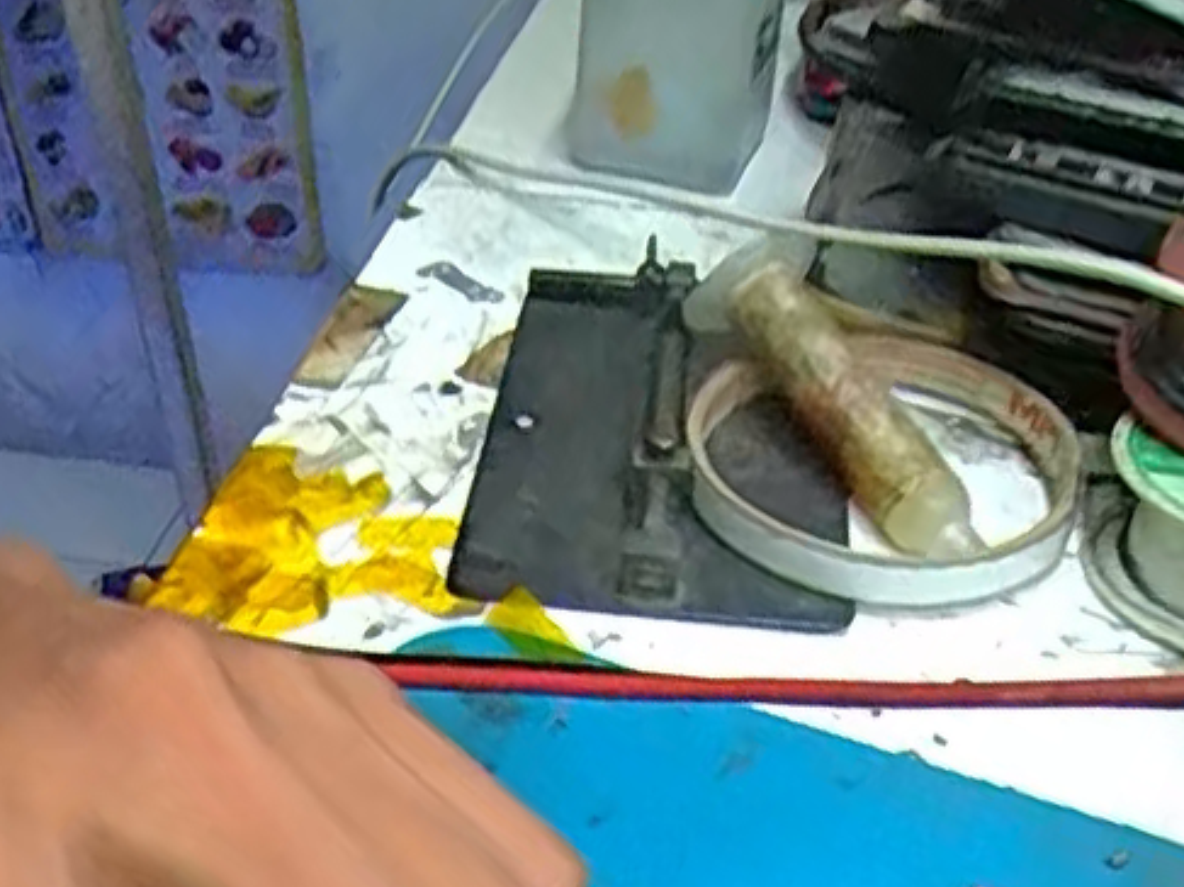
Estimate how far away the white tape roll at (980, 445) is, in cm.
29.1
